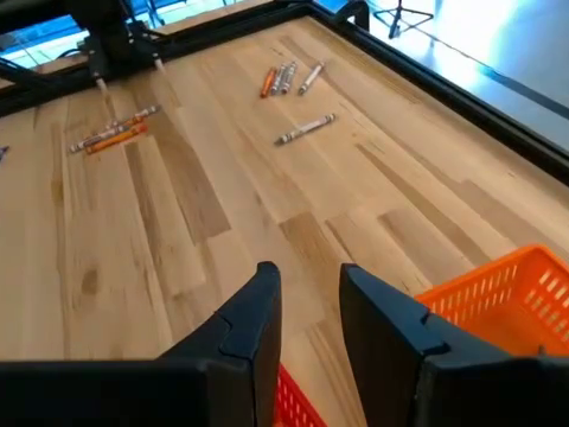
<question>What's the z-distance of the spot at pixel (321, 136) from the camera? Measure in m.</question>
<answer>0.492 m</answer>
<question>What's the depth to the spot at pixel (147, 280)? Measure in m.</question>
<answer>0.375 m</answer>
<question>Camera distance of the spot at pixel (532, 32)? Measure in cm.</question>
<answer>235.8 cm</answer>
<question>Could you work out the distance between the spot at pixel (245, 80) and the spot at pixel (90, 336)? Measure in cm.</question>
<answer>44.1 cm</answer>
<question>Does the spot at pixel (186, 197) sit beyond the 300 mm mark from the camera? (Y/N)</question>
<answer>Y</answer>
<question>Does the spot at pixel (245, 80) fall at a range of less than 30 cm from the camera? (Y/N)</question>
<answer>N</answer>
